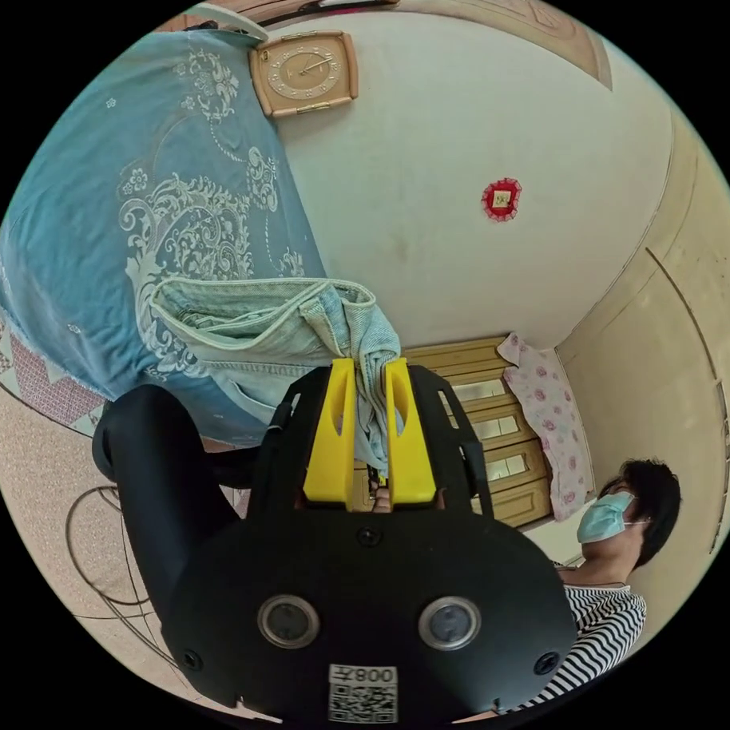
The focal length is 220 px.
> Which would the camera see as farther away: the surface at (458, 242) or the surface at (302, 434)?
surface at (458, 242)
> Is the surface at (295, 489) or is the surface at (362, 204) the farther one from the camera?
surface at (362, 204)
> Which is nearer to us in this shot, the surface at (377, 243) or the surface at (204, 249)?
surface at (204, 249)
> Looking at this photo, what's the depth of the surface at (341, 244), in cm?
103.9
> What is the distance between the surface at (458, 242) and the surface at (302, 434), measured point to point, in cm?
129.1
